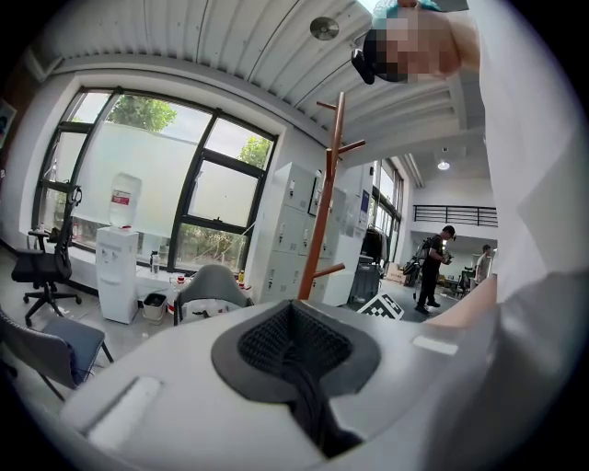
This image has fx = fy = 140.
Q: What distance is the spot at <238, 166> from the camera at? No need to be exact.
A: 66 in
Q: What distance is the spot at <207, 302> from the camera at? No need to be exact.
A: 39 in
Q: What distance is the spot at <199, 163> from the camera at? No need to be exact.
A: 55 in
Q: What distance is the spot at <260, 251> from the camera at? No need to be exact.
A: 58 in
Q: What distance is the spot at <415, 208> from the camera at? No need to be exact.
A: 209 in
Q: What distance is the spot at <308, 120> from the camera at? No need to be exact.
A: 69 in
